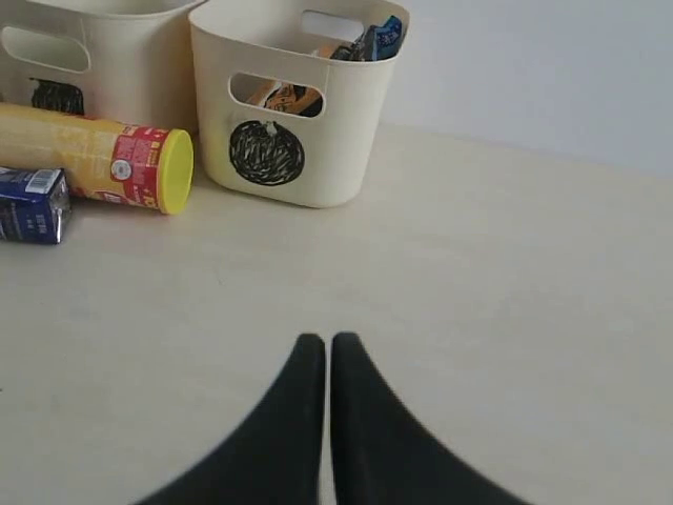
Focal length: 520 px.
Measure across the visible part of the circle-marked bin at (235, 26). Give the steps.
Real size ≈ 15.9 cm
Edge pixels: (198, 103), (383, 103)
Size in pixels = 383 − 198 = 185 px
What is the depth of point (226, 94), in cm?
42.7
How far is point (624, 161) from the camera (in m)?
0.653
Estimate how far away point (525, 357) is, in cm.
36.9
